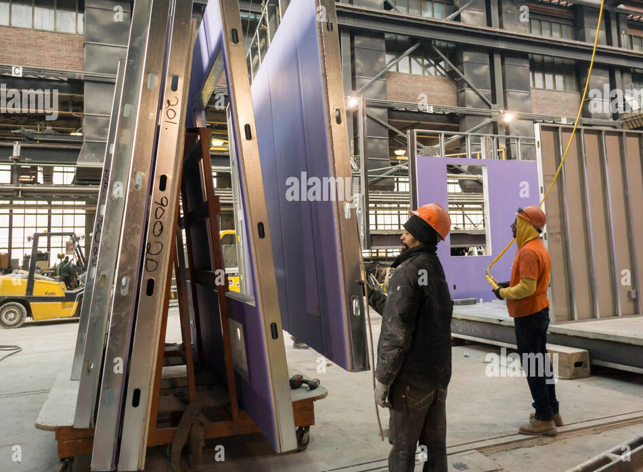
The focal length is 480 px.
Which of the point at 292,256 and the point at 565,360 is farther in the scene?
the point at 565,360

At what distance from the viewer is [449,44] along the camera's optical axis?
20.3 m

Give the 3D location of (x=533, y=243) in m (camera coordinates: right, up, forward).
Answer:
(1.92, -0.07, 4.36)

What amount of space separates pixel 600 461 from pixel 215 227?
272 centimetres

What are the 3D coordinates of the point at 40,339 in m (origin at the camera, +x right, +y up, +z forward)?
(-5.64, -2.08, 9.75)

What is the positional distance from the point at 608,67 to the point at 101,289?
25.5 m

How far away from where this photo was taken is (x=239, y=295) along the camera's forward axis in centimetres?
338

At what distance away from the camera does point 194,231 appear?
157 inches

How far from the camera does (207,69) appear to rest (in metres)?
3.59

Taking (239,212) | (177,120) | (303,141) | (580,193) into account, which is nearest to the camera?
(177,120)

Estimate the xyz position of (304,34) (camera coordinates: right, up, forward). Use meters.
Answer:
(-0.12, 1.44, 3.41)

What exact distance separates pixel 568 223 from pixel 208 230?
5.59 metres

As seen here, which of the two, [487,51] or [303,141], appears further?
[487,51]

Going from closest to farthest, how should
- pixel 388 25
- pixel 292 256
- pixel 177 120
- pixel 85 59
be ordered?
pixel 177 120, pixel 292 256, pixel 85 59, pixel 388 25

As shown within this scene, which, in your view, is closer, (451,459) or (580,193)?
(451,459)

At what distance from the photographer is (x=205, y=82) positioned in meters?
3.87

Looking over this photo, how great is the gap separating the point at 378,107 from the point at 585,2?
12.2 metres

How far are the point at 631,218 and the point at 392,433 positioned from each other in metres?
6.54

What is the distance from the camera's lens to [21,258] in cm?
2117

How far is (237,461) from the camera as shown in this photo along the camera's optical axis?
3688mm

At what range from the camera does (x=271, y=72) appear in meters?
4.42

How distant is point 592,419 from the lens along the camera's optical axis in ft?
14.8

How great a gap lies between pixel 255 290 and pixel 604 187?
666 cm
